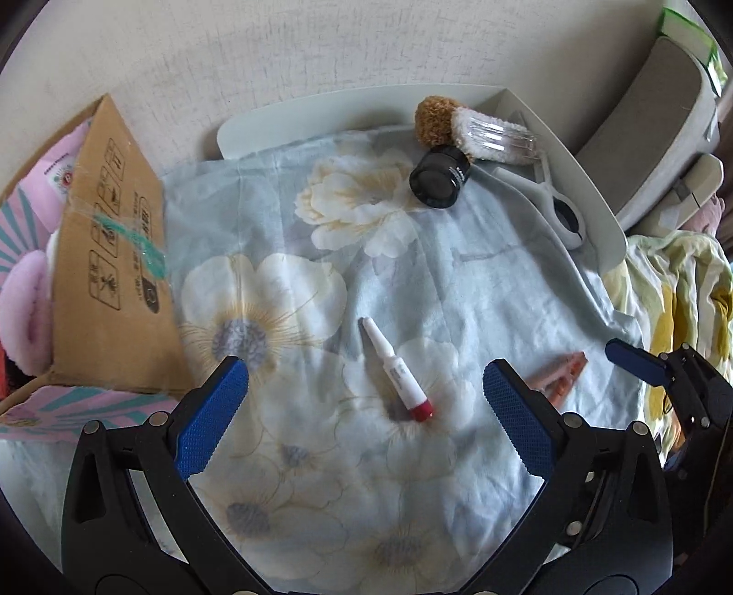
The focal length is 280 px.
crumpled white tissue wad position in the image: not visible
